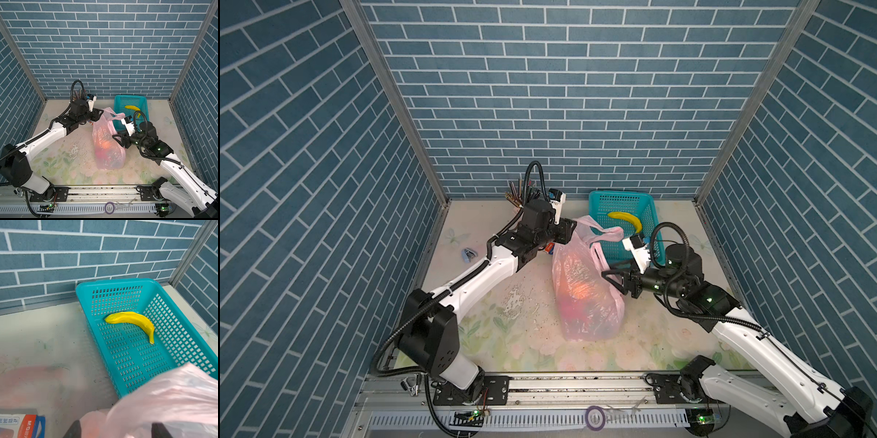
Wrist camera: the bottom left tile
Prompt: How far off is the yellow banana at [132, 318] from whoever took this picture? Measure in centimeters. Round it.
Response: 47 centimeters from the camera.

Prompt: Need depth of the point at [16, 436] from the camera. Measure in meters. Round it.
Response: Maybe 0.26 meters.

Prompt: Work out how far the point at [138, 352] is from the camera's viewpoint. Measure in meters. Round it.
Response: Somewhere near 0.44 meters.

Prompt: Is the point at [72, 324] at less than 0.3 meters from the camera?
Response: No

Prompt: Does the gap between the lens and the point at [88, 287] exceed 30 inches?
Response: No

